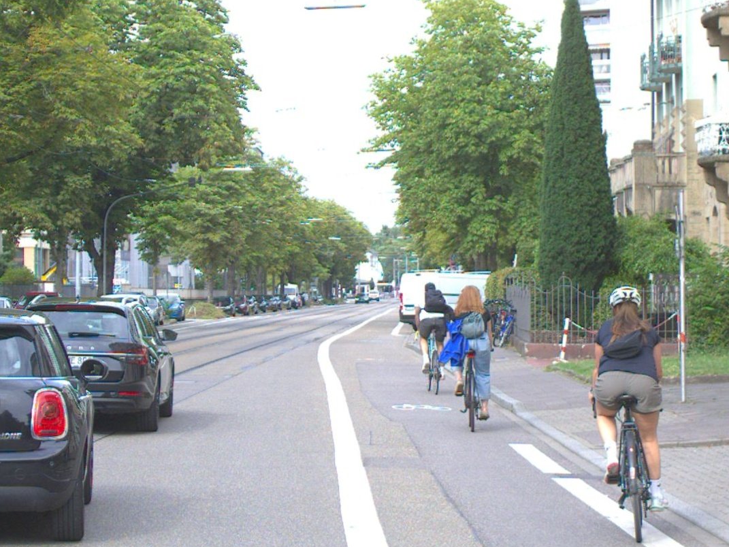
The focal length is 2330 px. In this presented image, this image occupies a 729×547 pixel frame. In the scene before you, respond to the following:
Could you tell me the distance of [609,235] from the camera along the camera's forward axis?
161 feet

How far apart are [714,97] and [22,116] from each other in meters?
20.2

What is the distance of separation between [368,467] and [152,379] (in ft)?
12.9

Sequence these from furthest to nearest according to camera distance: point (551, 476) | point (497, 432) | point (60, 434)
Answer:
point (497, 432)
point (551, 476)
point (60, 434)

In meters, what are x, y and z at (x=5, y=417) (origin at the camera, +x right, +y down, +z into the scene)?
(-2.05, 0.81, 13.20)

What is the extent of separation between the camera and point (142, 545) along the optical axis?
14.4 meters

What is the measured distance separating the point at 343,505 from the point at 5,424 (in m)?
4.67

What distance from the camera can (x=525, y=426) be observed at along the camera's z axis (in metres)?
28.4

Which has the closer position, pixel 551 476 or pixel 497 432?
pixel 551 476

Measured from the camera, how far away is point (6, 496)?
13380 mm

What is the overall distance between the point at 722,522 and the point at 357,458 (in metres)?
6.33

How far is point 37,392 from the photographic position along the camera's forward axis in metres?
13.5

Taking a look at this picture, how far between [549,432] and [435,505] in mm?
10100

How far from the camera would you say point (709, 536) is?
15697mm

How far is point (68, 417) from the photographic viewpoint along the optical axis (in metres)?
13.7

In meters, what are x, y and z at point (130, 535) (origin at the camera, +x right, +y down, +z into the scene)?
(-1.49, 1.65, 14.77)

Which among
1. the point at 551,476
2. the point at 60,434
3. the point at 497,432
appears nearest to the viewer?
the point at 60,434

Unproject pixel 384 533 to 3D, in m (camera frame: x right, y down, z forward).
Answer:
(0.13, 1.70, 15.36)

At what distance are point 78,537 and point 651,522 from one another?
380cm

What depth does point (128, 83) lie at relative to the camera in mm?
67467

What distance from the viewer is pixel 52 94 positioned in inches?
2675
